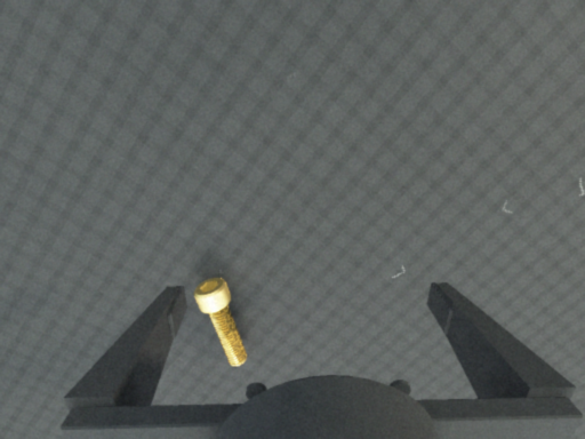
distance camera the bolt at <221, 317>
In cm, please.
19.2 cm
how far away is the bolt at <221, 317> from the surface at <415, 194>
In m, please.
0.129 m
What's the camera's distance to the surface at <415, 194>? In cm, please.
18.1 cm
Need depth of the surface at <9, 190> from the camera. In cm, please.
17.1 cm
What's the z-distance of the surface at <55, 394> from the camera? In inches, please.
9.0 in
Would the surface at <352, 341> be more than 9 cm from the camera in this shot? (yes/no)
yes
